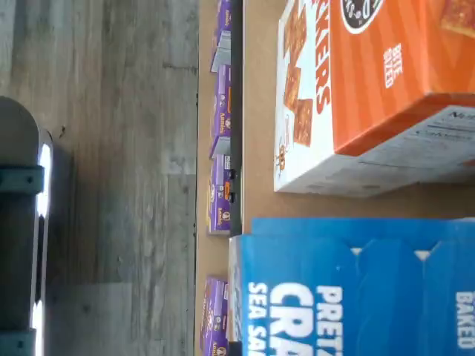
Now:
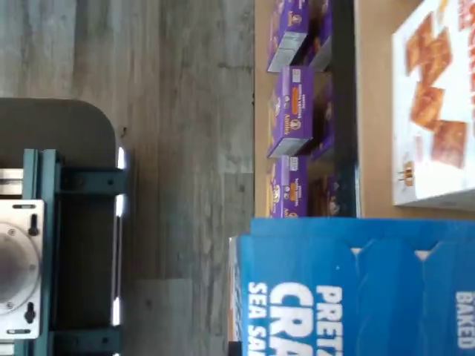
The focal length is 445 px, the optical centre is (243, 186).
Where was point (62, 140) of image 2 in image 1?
out of view
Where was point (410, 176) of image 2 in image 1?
[283, 159]
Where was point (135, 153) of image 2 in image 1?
[74, 154]
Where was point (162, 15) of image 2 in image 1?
[105, 13]
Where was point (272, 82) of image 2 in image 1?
[213, 82]
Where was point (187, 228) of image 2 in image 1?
[128, 231]
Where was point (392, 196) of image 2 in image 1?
[273, 183]
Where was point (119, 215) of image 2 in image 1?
[43, 215]
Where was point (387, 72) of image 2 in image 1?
[272, 57]
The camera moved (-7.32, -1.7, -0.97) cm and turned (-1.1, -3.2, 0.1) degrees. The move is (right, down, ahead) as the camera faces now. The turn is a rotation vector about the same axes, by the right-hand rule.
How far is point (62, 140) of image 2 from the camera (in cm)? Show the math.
Match in image 1: out of view, so can't triangulate
Depth by eye ~ 69.9 cm
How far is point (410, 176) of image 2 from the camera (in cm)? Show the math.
Match in image 1: (283, 159)
Lens distortion: small
Corrected for the turn = (283, 159) rotated by (1.1, 3.2, -0.1) degrees = (308, 150)
Disparity in x = 308 - 410 = -102 px
Pixels from centre = 308 - 243 = 65 px
Depth = (focal length * move right - pixels from centre * move ahead) / disparity = (445 * (-7.32) - 65 * (-0.97)) / (-102) = (-3257.4 - (-63.05)) / (-102) = -3194.35 / (-102) = 31.3 cm
